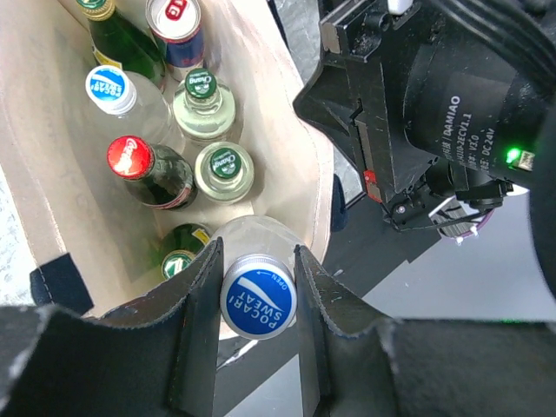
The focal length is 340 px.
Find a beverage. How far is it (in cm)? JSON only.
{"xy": [168, 193], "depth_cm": 29.3}
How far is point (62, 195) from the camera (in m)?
0.220
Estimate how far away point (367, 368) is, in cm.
4.5
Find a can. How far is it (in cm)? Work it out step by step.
Location: (172, 19)
Edges: (155, 41), (203, 36)
Span in the image = √((203 - 155)² + (41 - 36)²) = 48 px
Actual span ≈ 4.8 cm
Distance from the camera = focal length · actual span / span in the image = 340 · 4.8 / 48 = 34.0 cm
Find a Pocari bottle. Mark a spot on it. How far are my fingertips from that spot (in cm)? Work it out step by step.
Where the fingertips would meet: pixel (263, 251), depth ≈ 14.9 cm
Pocari bottle: pixel (259, 294), depth ≈ 12.4 cm
Ahead = object depth - fingertip depth = 12.4 - 14.9 = -2.5 cm
Right of the fingertips ≈ 0.0 cm
Down from the fingertips ≈ 1.3 cm
Total distance = √(ahead² + right² + down²) = √((-2.5)² + 0.0² + 1.3²) = 2.8 cm
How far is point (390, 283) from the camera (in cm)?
50.0
